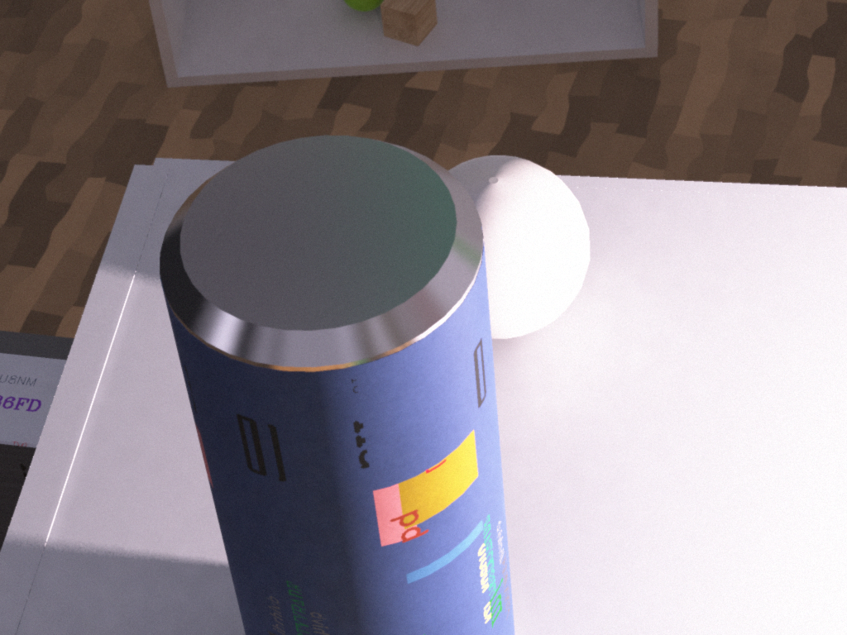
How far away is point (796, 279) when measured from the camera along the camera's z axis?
0.51 m

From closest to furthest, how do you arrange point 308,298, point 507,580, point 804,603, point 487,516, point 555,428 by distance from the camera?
point 308,298 < point 487,516 < point 507,580 < point 804,603 < point 555,428

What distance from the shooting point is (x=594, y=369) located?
1.625ft

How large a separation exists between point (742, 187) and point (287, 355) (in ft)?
0.77

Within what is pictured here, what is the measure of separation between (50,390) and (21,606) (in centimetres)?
29.6

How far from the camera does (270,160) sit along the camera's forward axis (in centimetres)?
35.4

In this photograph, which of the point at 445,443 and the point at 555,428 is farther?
the point at 555,428

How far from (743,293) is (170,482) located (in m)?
0.14

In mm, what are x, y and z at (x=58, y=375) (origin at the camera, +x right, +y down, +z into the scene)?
(-130, 21, 755)

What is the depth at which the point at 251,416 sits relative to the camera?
33.9 cm

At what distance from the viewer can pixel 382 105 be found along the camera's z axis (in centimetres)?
263.7

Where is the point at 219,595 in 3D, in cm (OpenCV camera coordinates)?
(-4.4, 6.0, 45.9)

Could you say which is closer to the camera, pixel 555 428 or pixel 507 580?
pixel 507 580

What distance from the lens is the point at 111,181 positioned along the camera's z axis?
257.9 cm

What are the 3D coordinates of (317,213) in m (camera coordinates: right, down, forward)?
(-0.017, -0.017, 0.344)

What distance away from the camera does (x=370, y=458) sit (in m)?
0.34

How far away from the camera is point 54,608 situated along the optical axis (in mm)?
460

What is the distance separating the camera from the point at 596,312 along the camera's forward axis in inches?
19.98

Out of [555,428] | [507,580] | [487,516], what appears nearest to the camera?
[487,516]

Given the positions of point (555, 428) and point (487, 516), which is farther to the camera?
point (555, 428)

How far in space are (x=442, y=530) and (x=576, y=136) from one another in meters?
2.23

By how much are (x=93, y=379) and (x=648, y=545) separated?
14.0 cm
